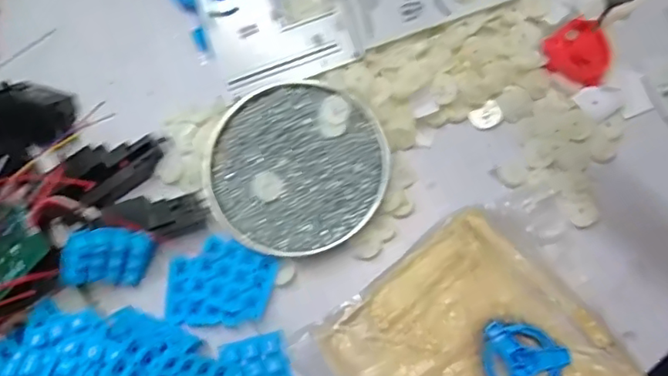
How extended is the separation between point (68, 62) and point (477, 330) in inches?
16.10

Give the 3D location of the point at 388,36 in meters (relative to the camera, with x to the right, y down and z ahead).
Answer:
(0.045, -0.124, 0.467)

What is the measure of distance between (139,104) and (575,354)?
389 mm

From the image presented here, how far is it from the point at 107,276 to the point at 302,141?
17.8 centimetres

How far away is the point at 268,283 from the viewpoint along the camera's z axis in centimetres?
42.9

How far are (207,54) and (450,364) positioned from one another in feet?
1.024

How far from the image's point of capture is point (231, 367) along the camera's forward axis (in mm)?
414

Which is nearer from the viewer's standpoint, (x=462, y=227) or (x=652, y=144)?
(x=462, y=227)

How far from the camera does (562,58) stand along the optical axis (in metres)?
0.453

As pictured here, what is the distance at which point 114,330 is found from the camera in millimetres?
409

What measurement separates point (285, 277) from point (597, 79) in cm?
29.3

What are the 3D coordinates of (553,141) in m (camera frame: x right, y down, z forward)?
(0.171, -0.036, 0.444)

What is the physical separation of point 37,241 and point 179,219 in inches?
3.78

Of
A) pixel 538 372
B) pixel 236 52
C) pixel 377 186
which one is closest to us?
pixel 538 372

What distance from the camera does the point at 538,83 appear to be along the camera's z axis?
1.487ft

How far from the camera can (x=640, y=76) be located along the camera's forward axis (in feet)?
1.486

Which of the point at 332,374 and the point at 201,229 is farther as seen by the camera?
the point at 201,229

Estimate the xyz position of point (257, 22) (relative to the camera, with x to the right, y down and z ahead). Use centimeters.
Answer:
(-6.4, -13.7, 47.3)

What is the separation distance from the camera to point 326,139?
0.440 m

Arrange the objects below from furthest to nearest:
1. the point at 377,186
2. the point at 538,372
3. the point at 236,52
the point at 236,52 → the point at 377,186 → the point at 538,372

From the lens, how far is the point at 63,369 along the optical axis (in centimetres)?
37.4

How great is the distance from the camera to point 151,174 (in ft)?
1.499
